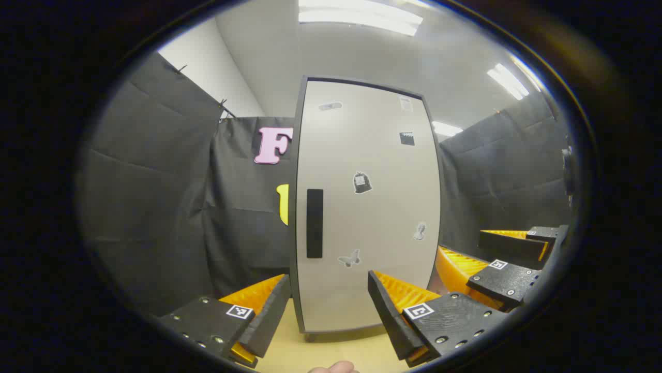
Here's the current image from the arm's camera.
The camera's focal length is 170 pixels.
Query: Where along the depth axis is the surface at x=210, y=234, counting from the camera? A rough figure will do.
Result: ~87 cm.
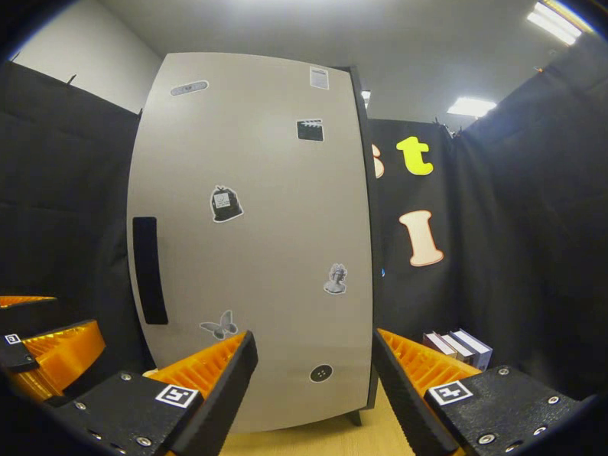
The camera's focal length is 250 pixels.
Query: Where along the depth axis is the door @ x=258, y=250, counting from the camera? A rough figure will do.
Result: ~24 cm.
